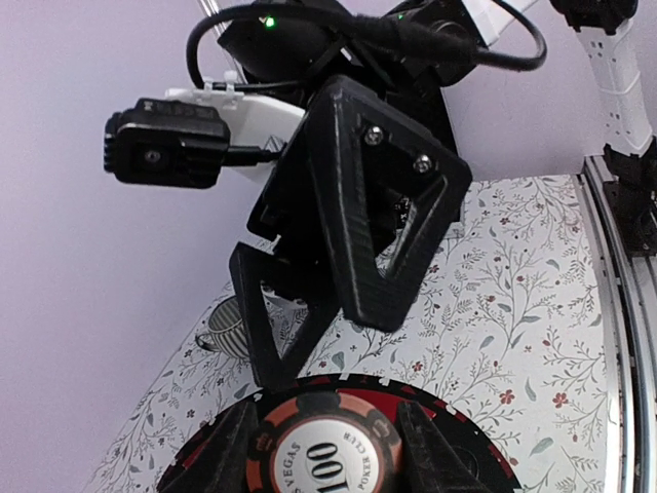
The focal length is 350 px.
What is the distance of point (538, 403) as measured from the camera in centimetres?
30.7

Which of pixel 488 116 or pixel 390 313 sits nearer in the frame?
pixel 390 313

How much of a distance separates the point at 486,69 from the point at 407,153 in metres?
0.621

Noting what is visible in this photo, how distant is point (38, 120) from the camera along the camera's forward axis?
0.412m

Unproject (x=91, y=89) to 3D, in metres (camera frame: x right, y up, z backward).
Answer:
(-0.418, 0.272, -0.491)

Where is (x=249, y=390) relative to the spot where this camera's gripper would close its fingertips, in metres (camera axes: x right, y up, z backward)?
(-0.113, -0.171, -0.391)

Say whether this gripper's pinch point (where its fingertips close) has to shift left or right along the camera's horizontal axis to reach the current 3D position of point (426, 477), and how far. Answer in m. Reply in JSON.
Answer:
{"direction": "right", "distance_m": 0.021}

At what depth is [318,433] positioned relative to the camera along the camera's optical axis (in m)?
0.075

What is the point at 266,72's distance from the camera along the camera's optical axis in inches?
7.53

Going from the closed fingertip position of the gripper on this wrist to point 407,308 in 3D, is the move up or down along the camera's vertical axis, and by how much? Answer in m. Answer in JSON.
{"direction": "up", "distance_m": 0.033}

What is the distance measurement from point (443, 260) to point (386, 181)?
18.08 inches

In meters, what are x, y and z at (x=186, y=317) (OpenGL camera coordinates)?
(-0.280, -0.153, -0.658)

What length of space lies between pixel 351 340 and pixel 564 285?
31.7cm

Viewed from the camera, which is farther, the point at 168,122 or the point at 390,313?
the point at 168,122

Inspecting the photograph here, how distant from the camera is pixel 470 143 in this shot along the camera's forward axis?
0.685 meters

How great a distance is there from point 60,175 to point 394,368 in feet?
1.936

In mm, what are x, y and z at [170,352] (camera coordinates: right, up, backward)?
(-302, -217, -618)

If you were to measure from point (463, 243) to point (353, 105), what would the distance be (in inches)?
19.79

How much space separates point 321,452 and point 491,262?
19.69 inches

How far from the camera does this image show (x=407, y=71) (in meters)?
0.195

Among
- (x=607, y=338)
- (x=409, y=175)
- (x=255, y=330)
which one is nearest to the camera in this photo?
(x=409, y=175)

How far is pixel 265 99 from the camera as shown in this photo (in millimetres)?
152

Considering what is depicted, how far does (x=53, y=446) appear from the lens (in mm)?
385

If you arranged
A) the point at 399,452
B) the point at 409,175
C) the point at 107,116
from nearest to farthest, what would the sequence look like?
1. the point at 399,452
2. the point at 409,175
3. the point at 107,116

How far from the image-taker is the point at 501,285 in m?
0.460

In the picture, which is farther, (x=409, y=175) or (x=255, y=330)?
(x=255, y=330)

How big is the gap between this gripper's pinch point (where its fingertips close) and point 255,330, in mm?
72
